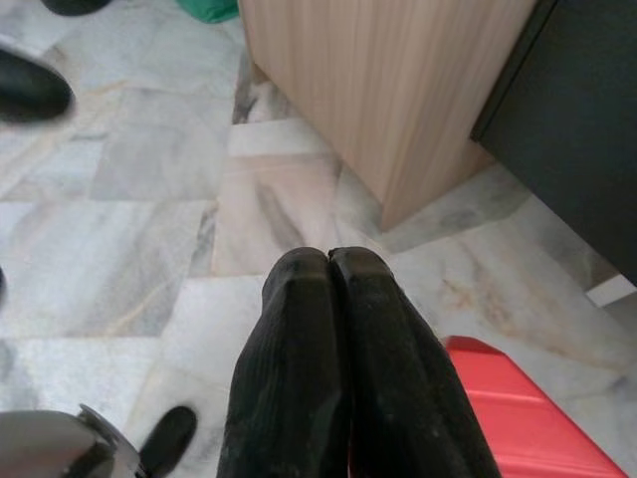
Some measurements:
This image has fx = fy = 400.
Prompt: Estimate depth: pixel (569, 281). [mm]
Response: Approximately 851 millimeters.

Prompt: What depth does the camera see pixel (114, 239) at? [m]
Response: Somewhere near 0.899 meters.

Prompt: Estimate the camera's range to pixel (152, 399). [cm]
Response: The depth is 73.9 centimeters.

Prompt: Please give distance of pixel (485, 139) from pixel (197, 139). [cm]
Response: The distance is about 67.7 centimeters.

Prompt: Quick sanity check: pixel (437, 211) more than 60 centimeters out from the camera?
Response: Yes.

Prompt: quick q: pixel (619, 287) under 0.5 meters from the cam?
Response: No.

